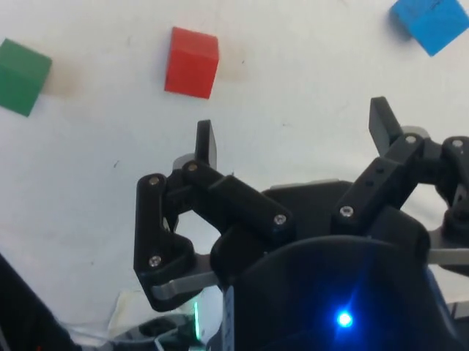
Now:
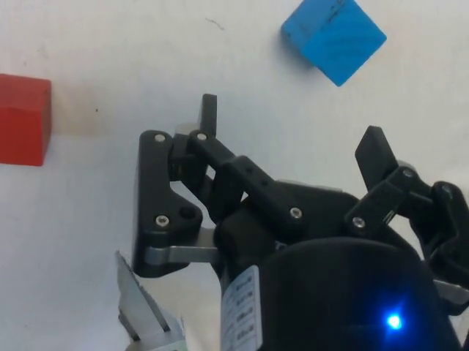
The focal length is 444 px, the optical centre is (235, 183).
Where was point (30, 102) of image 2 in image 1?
[211, 52]
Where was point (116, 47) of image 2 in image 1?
[268, 15]
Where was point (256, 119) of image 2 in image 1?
[358, 78]
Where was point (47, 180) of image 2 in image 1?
[197, 113]
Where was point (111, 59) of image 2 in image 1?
[262, 24]
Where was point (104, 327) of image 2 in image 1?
[209, 235]
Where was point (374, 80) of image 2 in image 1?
[455, 54]
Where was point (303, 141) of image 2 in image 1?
[391, 99]
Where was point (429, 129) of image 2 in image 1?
out of view
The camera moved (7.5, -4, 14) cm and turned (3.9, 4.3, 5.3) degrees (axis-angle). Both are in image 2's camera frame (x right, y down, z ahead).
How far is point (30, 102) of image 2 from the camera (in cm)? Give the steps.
In image 1: (211, 52)
Lens distortion: small
Without the rotation = (211, 52) rotated by (-3.9, -4.3, -5.3) degrees = (168, 88)
Parallax in x = 168 - 30 = 138 px
Pixels from centre = 168 - 235 = -67 px
Depth = (focal length · move right - pixels from centre · move ahead) / parallax = (444 · 7.5 - (-67) · 14) / 138 = (3330 - (-938)) / 138 = 4268 / 138 = 30.9 cm
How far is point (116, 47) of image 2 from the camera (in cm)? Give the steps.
In image 1: (268, 15)
Lens distortion: small
Without the rotation = (268, 15) rotated by (-3.9, -4.3, -5.3) degrees = (220, 48)
Parallax in x = 220 - 116 = 104 px
Pixels from centre = 220 - 235 = -15 px
Depth = (focal length · move right - pixels from centre · move ahead) / parallax = (444 · 7.5 - (-15) · 14) / 104 = (3330 - (-210)) / 104 = 3540 / 104 = 34.0 cm
